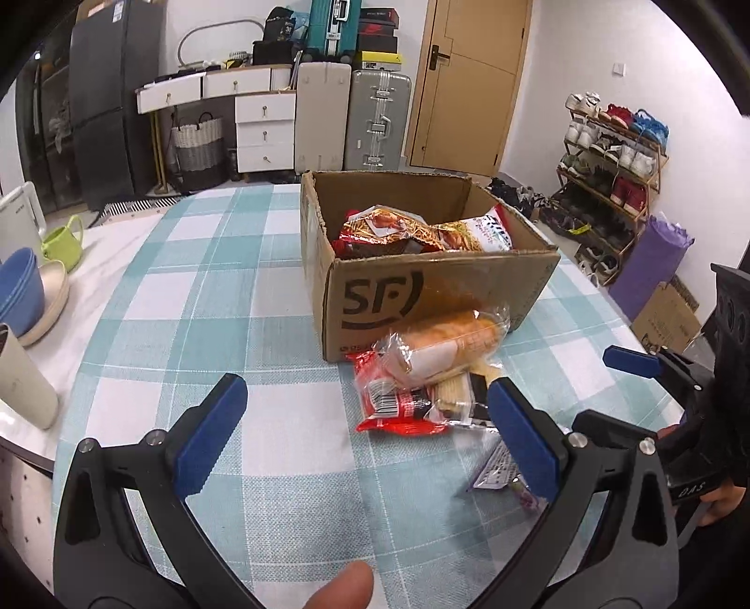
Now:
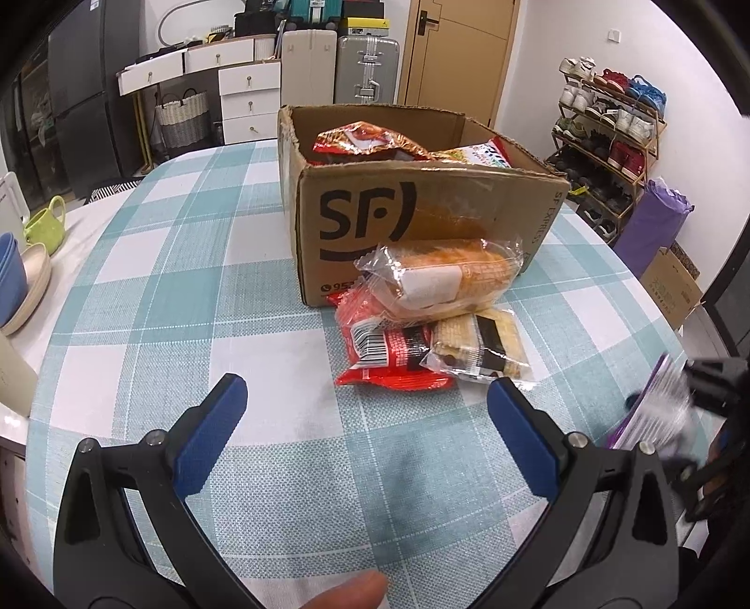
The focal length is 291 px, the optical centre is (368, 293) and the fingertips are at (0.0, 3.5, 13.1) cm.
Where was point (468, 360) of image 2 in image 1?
[462, 413]
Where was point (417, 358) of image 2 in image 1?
[421, 411]
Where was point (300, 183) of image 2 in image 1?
[330, 273]
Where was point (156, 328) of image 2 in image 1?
[189, 371]
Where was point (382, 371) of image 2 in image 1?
[393, 420]
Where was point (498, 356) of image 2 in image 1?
[486, 408]
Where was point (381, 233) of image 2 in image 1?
[393, 309]
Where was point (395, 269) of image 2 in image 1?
[405, 352]
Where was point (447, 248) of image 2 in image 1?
[447, 326]
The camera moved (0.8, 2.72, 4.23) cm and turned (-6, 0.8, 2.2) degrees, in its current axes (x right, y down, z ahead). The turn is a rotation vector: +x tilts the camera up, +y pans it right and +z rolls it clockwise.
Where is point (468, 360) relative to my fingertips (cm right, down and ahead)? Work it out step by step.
In image 1: (462, 413)
Lens distortion: too large to triangulate
Depth by eye ≈ 17.1 cm
Right of the camera ≈ 6.2 cm
Down from the camera ≈ 4.2 cm
Offset = (right, down, depth) − fingertips = (6.2, 4.2, 17.1) − (0.0, 3.5, 13.1) = (6.2, 0.7, 4.0) cm
Between the fingers? no
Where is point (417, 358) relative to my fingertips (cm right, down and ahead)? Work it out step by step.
In image 1: (421, 411)
Lens distortion: too large to triangulate
Depth by eye ≈ 17.2 cm
Right of the camera = (x − centre x) × depth ÷ focal length = (417 − 368) × 17.2 ÷ 291 = 2.9 cm
Down from the camera = (y − centre y) × depth ÷ focal length = (358 − 293) × 17.2 ÷ 291 = 3.8 cm
Offset = (right, down, depth) − fingertips = (2.9, 3.8, 17.2) − (0.0, 3.5, 13.1) = (2.9, 0.3, 4.1) cm
Between the fingers? no
